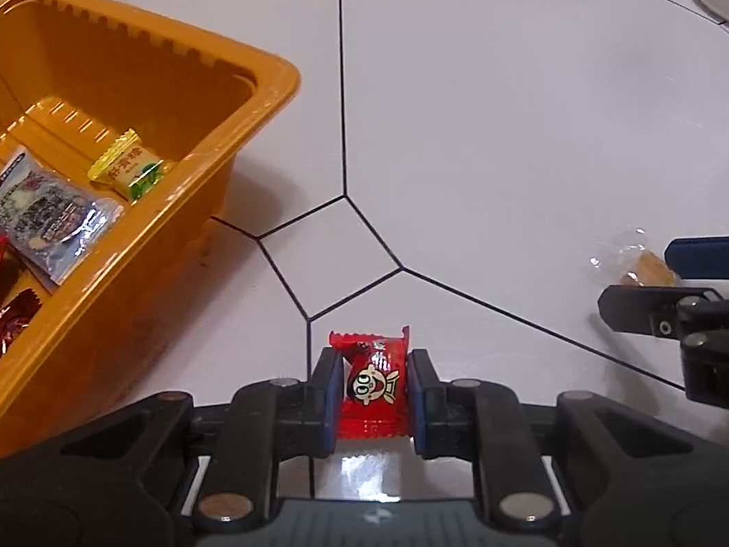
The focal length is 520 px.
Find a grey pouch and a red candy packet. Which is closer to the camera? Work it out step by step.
Grey pouch: pixel (45, 211), depth ≈ 18.7 cm
Red candy packet: pixel (373, 384), depth ≈ 14.1 cm
Comparison: 14.1 < 18.7
Answer: red candy packet
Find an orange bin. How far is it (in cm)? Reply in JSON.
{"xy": [252, 74], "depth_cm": 17.8}
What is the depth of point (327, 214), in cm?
22.7
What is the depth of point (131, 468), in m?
0.064
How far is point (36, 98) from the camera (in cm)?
25.4
